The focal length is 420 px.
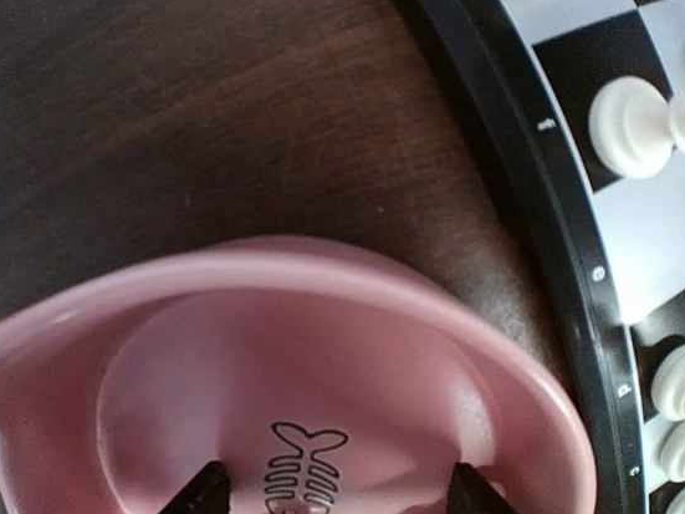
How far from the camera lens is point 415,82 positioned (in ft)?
0.278

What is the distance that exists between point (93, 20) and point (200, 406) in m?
0.099

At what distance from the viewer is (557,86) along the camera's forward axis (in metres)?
0.069

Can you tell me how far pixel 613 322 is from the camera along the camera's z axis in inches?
3.06

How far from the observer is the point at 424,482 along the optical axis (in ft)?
0.296

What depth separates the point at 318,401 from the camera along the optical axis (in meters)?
0.088

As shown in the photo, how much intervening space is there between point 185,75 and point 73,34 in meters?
0.037

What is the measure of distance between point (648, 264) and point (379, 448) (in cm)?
7.4

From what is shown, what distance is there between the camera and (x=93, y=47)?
8.2cm

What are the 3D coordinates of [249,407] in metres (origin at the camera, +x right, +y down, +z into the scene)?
(-0.021, 0.034, 0.089)

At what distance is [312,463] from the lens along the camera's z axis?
0.091 m

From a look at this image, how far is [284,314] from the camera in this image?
3.29 inches

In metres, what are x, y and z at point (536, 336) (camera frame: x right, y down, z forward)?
(0.049, 0.020, 0.096)

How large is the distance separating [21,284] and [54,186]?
0.031m

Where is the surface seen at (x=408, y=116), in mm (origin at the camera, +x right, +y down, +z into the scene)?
(14, -30, 86)

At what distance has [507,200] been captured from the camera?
0.262 ft

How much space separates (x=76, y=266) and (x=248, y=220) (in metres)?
0.049

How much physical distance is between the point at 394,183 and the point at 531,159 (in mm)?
30
